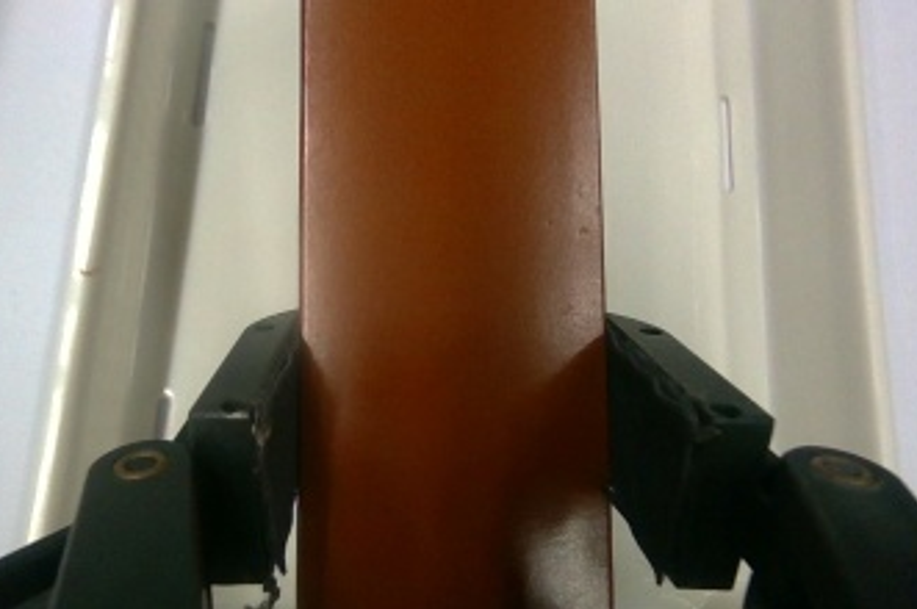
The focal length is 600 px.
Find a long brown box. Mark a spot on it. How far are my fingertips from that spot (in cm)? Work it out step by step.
Where the fingertips would meet: pixel (437, 366), depth: about 11.2 cm
Long brown box: pixel (458, 527), depth: about 8.8 cm
Ahead = object depth - fingertip depth = 8.8 - 11.2 = -2.4 cm
Right of the fingertips: about 0.1 cm
Down from the fingertips: about 2.2 cm
Total distance = sqrt(ahead^2 + right^2 + down^2) = sqrt((-2.4)^2 + 0.1^2 + 2.2^2) = 3.3 cm
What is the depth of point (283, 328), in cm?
9.3
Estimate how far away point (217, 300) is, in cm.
17.4
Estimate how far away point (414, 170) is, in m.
0.092
